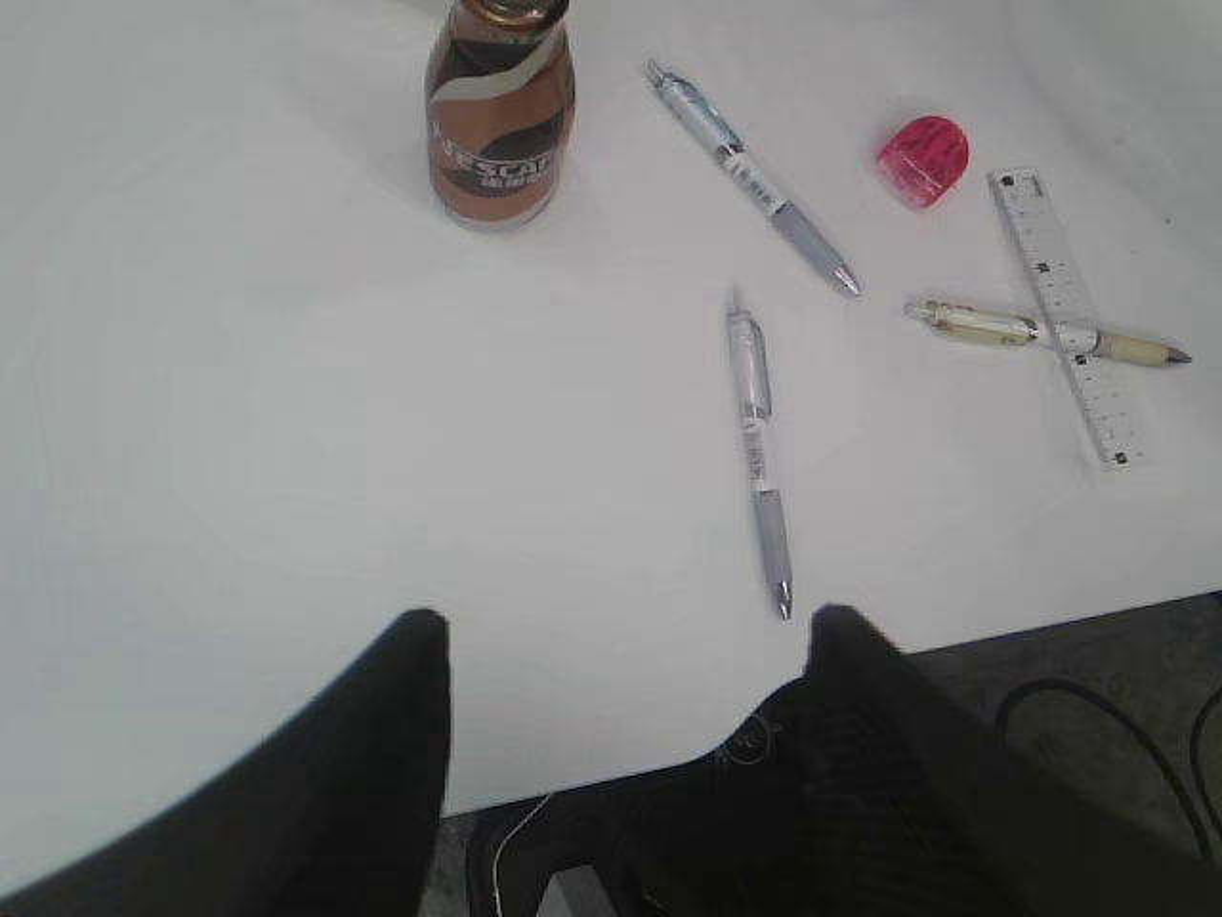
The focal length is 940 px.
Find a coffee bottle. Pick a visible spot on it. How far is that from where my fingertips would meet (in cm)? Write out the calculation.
Where the fingertips would meet: pixel (631, 675), depth ≈ 12.0 cm
Coffee bottle: pixel (503, 86), depth ≈ 32.2 cm
Ahead = object depth − fingertip depth = 32.2 − 12.0 = 20.2 cm
Right of the fingertips ≈ -4.0 cm
Down from the fingertips ≈ -14.8 cm
Distance = √(ahead² + right² + down²) = √(20.2² + (-4.0)² + (-14.8)²) = 25.4 cm
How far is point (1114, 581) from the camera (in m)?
0.44
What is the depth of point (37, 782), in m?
0.34
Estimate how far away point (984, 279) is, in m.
0.46
